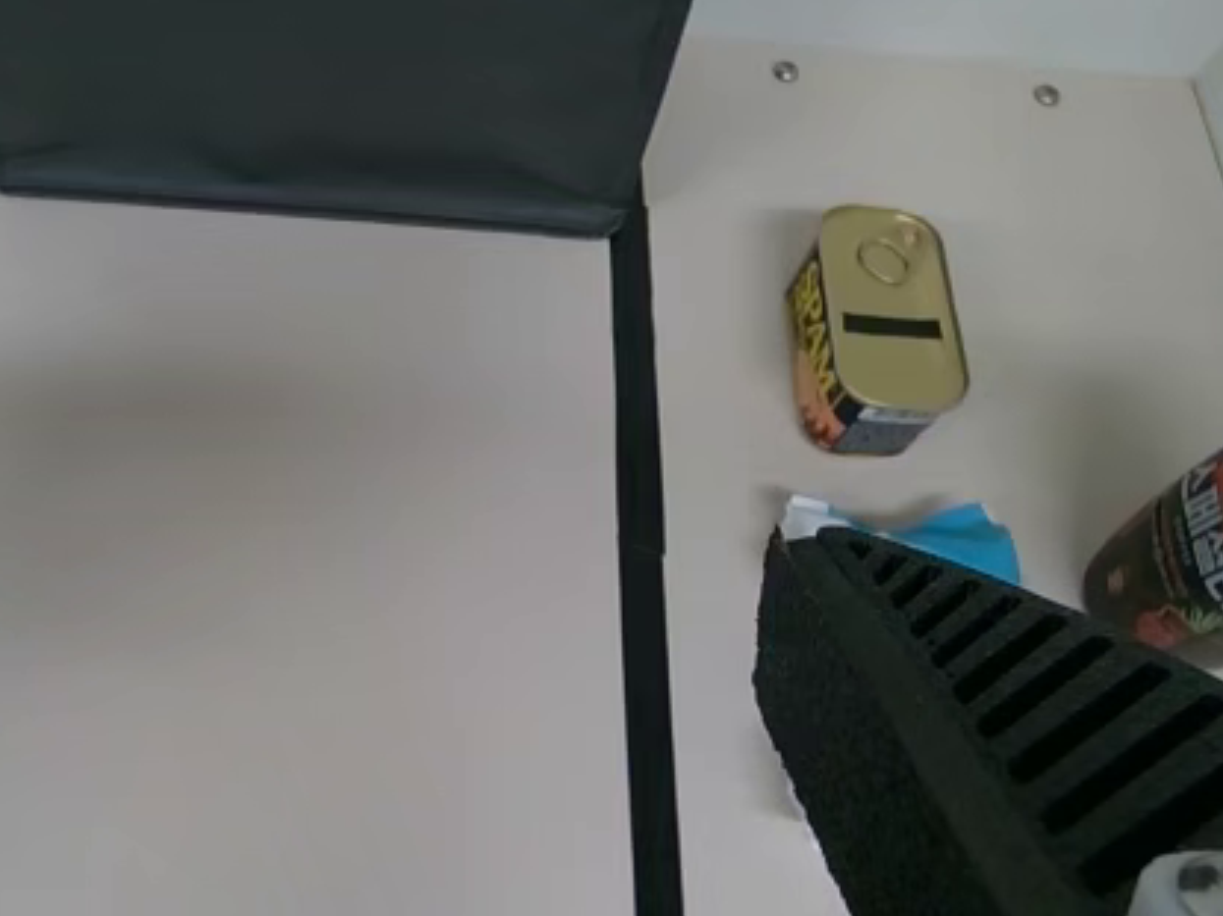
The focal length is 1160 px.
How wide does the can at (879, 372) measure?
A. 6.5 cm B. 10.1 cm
A

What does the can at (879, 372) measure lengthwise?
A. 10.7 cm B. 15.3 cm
A

